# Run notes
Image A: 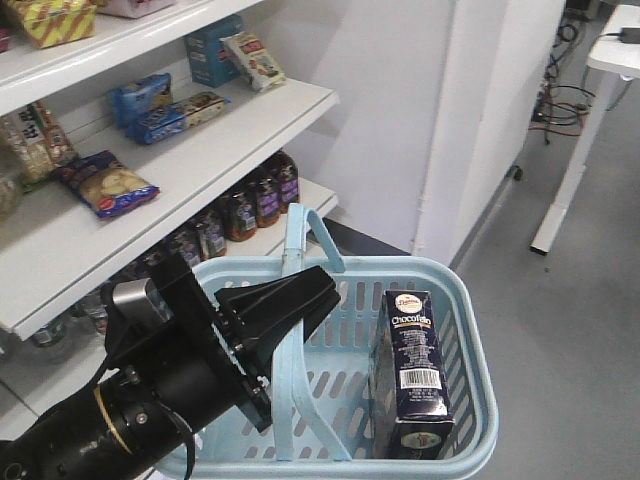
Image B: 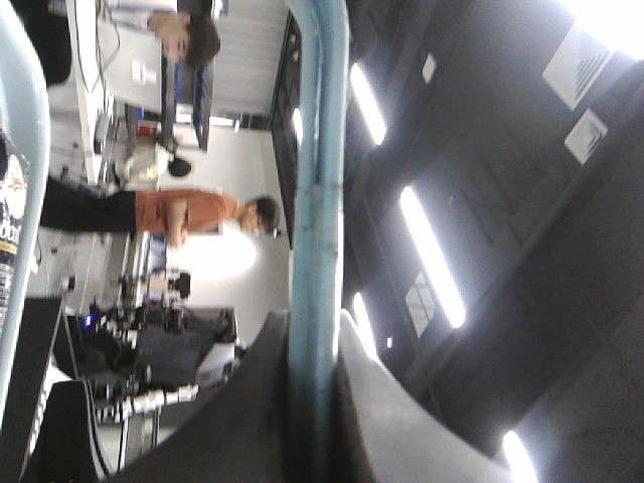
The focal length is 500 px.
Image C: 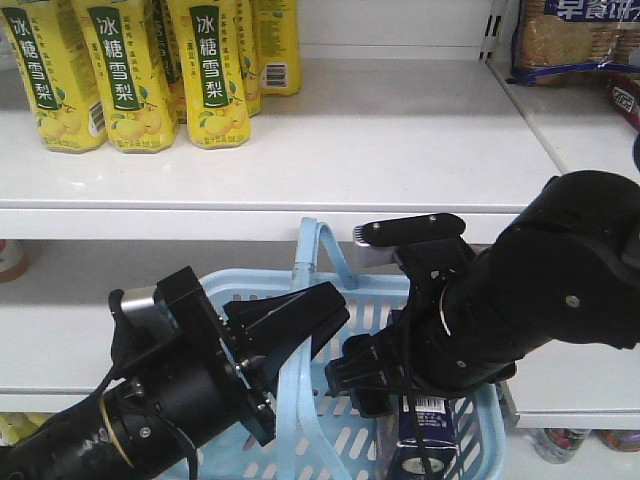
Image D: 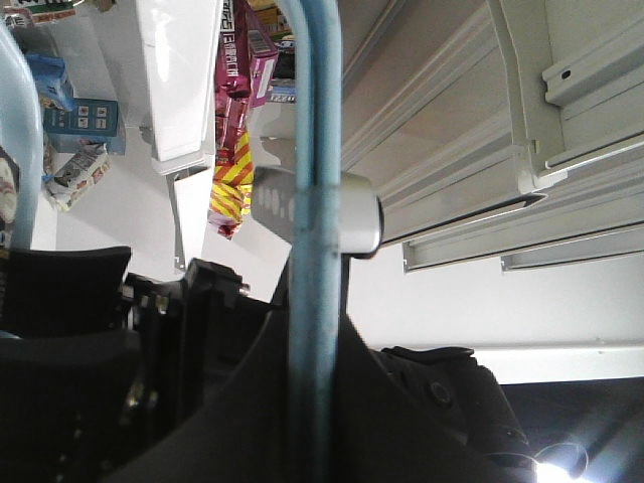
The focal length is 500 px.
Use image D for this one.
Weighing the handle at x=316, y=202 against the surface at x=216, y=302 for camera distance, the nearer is the handle at x=316, y=202.
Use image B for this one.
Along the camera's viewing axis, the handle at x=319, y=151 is 9.5cm out.
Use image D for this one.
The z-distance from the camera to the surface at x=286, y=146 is 126.0cm.
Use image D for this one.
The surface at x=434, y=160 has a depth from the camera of 58.8cm.
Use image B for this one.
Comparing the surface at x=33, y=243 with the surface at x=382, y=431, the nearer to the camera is the surface at x=382, y=431.
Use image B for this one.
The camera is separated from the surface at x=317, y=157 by 9.5cm.
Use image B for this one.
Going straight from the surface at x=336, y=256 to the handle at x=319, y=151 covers 2.0cm.
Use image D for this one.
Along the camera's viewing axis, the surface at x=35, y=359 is 13.9cm out.
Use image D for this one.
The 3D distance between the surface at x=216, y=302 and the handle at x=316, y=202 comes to 12.3cm.
